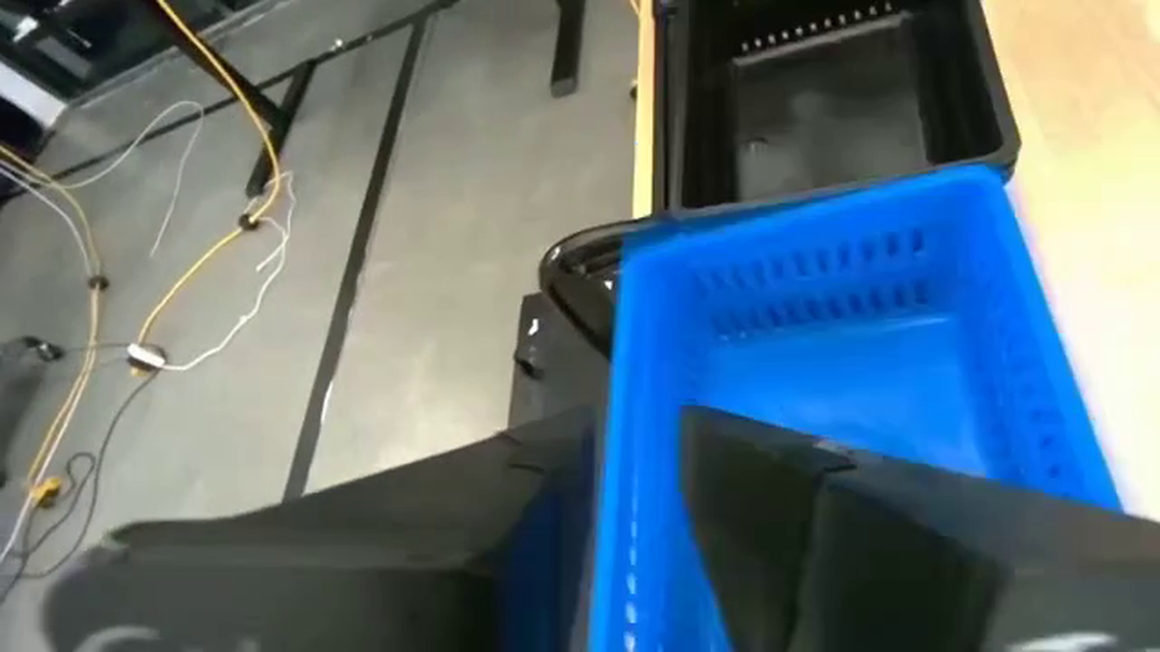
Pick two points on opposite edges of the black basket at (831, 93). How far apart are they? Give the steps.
Physical span ~ 13.5 cm
Edge pixels: (660, 104), (1008, 104)
Apparent span = 1008 - 660 = 348 px
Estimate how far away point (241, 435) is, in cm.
154.3
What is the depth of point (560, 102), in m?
1.55
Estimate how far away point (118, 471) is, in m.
1.72
